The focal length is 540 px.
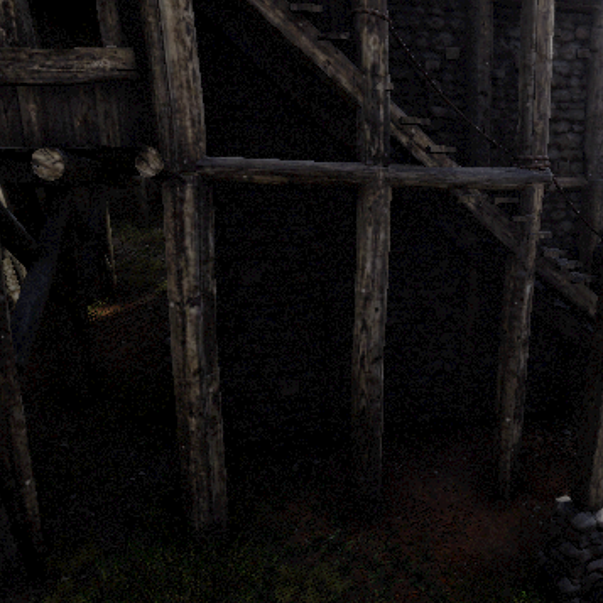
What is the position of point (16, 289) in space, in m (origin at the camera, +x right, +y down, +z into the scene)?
(-7.14, -0.11, 15.20)

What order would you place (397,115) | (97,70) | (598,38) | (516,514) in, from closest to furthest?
1. (97,70)
2. (397,115)
3. (516,514)
4. (598,38)

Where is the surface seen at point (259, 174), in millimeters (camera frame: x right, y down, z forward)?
(-444, -1438, 6905)

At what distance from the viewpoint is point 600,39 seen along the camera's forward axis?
958 cm

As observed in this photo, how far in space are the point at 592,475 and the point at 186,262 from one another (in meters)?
5.46

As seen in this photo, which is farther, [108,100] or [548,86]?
[548,86]

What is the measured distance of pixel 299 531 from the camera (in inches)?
299

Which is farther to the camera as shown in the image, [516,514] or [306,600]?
[516,514]

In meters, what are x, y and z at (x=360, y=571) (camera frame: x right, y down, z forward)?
(0.79, 3.64, 6.74)

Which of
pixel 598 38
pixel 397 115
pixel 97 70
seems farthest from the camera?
pixel 598 38

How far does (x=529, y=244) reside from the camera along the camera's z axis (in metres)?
7.64

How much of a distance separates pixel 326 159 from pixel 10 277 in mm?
9809

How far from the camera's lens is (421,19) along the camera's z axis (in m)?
9.19

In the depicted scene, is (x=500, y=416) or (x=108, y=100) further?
(x=500, y=416)

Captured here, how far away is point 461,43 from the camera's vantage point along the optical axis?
9.36m

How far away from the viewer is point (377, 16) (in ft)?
22.5

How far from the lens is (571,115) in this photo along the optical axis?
387 inches

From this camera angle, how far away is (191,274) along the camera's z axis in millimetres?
6898

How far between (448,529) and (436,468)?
1.63 m

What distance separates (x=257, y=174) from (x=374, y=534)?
205 inches

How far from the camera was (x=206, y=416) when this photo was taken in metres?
7.14

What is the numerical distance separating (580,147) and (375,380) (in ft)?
20.3

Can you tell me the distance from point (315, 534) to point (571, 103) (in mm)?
8665
